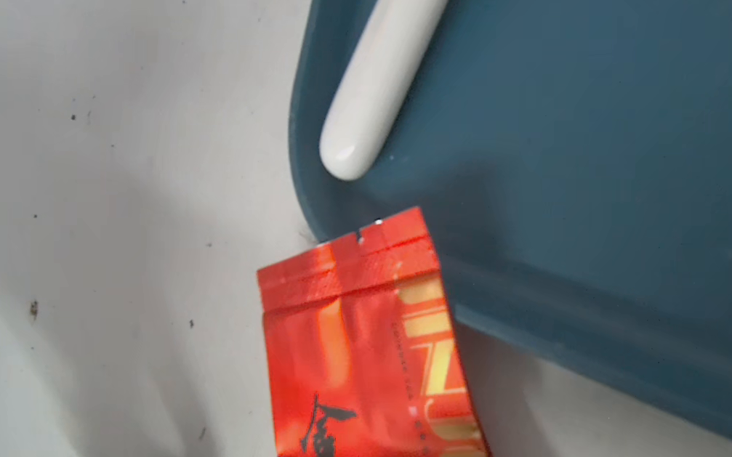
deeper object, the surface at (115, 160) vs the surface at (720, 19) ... the surface at (115, 160)
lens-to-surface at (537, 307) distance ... 98 millimetres
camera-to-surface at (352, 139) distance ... 117 millimetres
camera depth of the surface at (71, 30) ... 243 millimetres
